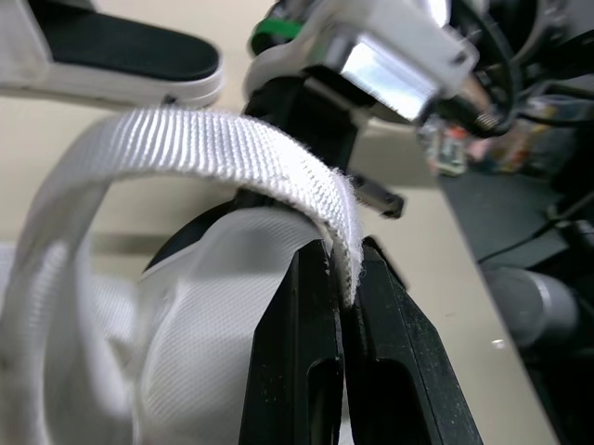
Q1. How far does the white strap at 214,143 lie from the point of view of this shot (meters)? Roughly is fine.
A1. 0.06 meters

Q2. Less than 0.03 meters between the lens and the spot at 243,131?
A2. nope

